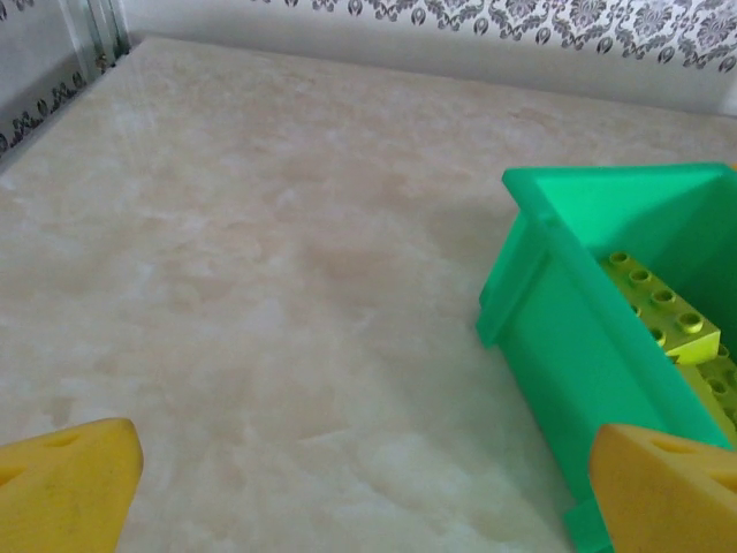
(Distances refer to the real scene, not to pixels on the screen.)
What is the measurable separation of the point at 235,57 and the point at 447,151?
224mm

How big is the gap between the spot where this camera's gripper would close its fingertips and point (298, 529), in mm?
90

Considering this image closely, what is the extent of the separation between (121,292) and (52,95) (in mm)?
292

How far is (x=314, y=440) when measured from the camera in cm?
18.3

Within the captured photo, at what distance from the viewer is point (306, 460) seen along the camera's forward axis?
17.8 centimetres

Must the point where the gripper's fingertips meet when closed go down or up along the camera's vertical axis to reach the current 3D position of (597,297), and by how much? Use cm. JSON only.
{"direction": "up", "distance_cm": 2.9}

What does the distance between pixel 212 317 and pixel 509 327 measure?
141 millimetres

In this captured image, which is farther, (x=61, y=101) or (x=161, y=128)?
(x=61, y=101)

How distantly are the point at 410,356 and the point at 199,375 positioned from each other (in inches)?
3.77

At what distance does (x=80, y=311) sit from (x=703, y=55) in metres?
0.551

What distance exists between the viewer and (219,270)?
24.0 cm

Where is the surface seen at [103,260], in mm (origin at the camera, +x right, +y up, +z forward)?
(-135, 10, 235)

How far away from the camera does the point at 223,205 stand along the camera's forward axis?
275 millimetres

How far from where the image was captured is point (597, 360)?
152 millimetres

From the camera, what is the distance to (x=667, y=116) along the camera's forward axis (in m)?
0.429

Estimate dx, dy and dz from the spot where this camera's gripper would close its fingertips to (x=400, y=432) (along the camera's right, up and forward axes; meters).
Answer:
(0.016, -0.029, 0.096)

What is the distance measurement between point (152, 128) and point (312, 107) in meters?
0.123

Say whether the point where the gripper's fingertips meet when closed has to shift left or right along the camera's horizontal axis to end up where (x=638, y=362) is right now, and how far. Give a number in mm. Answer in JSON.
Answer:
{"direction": "right", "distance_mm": 78}

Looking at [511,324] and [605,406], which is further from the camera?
[511,324]

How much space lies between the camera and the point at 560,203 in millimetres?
198

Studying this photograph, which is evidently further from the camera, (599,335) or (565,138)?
(565,138)

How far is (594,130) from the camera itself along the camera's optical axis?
395 millimetres

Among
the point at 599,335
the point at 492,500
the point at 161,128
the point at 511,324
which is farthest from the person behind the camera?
the point at 161,128

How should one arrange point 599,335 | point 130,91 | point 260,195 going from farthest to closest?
1. point 130,91
2. point 260,195
3. point 599,335

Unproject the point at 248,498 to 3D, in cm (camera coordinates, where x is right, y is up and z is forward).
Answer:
(-4.2, -8.0, 16.6)

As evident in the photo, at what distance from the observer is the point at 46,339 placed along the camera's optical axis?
0.660 ft

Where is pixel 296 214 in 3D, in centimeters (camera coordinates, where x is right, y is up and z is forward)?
(-3.9, 4.0, 27.7)
